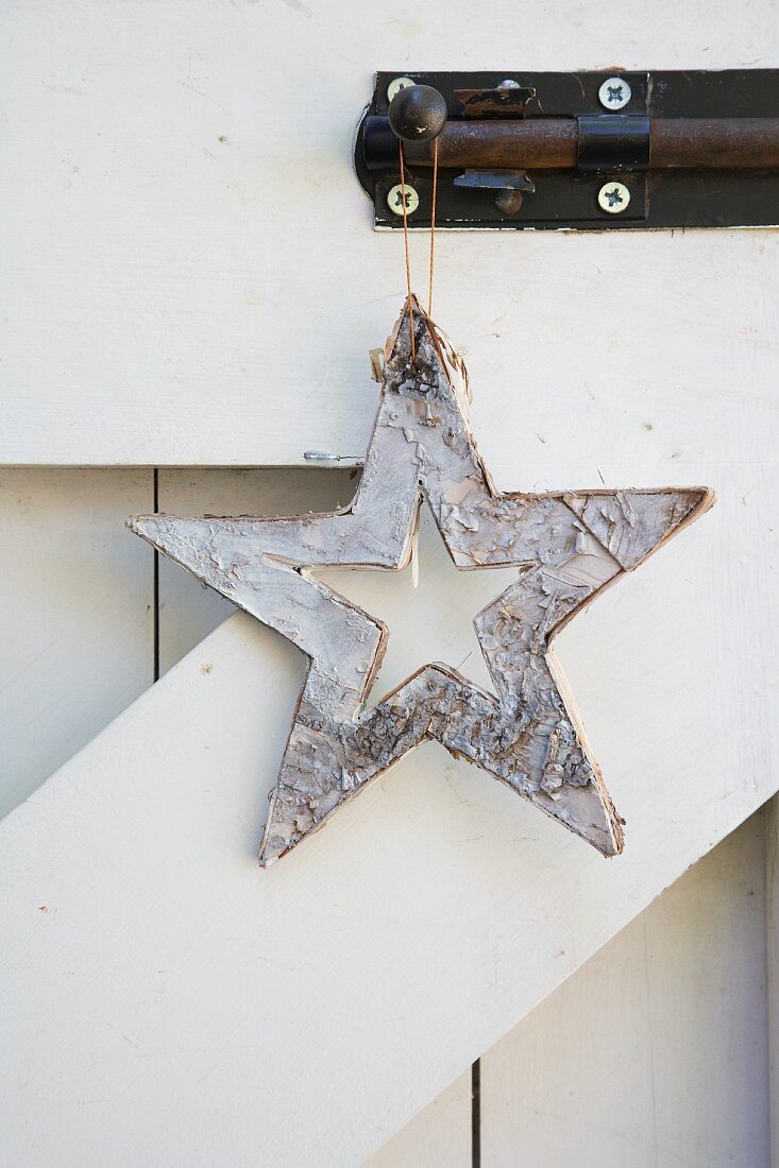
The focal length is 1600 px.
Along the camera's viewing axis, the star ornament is 0.46m out.
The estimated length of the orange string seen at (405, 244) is 0.07m.
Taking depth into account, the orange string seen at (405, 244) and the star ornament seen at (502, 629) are 0.12m apart.
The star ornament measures 0.16m across.
